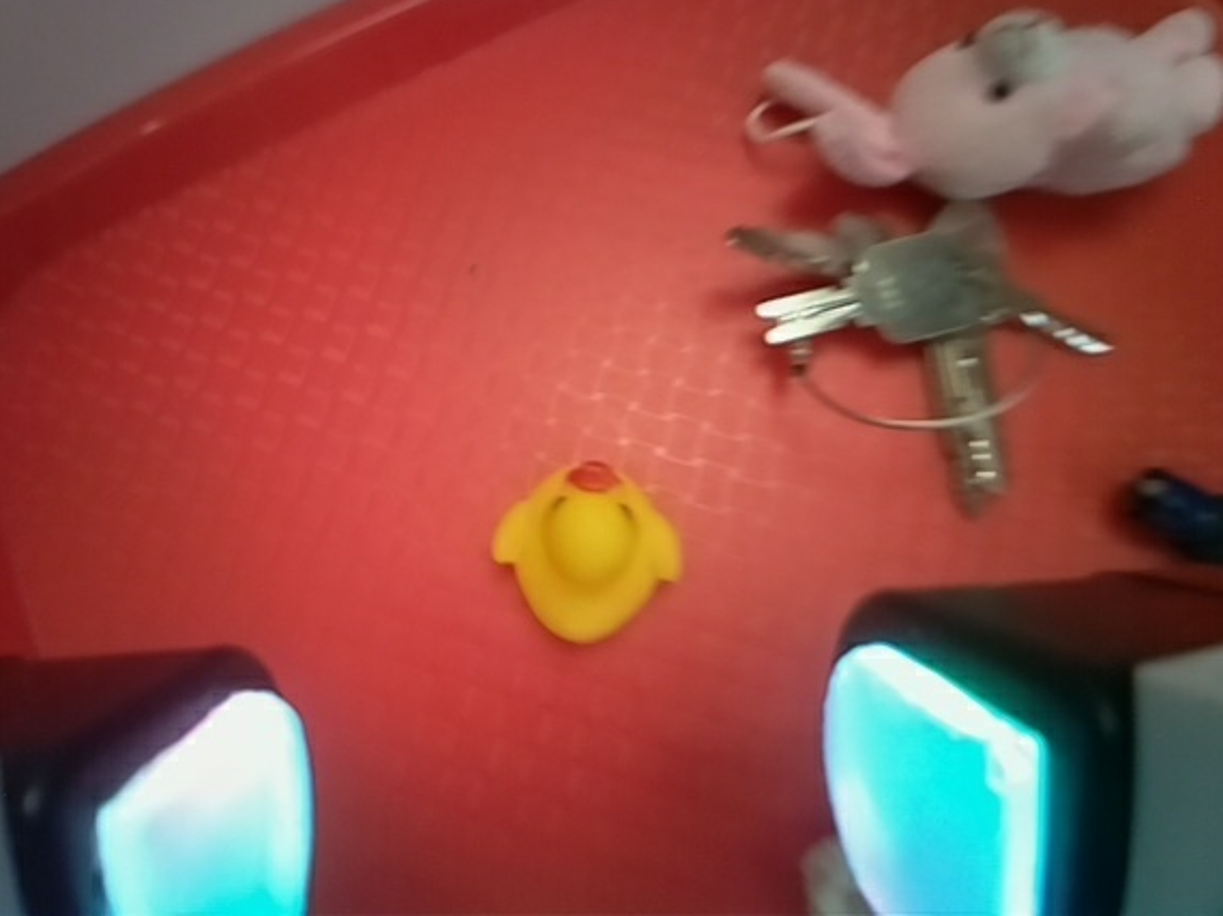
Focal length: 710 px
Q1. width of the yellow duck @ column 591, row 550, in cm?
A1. 3.1 centimeters.

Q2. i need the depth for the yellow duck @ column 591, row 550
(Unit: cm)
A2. 13.1 centimeters.

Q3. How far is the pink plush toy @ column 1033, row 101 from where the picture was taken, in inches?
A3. 5.5 inches.

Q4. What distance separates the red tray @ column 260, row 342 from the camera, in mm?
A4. 158 millimeters.

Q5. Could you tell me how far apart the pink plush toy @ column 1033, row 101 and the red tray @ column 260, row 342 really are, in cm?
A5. 17.3 centimeters.

